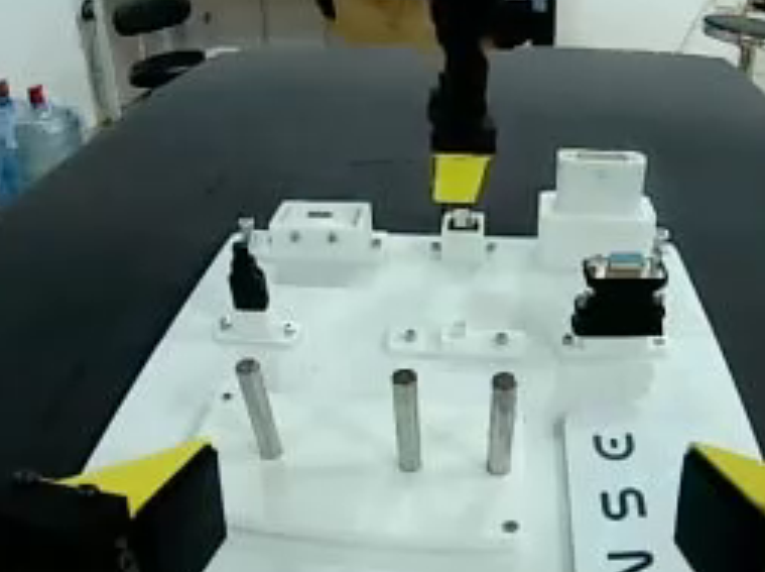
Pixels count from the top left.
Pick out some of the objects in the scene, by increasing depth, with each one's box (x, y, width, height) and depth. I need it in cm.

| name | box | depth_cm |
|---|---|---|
| metal peg | [487, 372, 30, 103] | 18.4 |
| metal peg | [236, 357, 48, 103] | 19.0 |
| water bottle | [15, 85, 67, 100] | 167.4 |

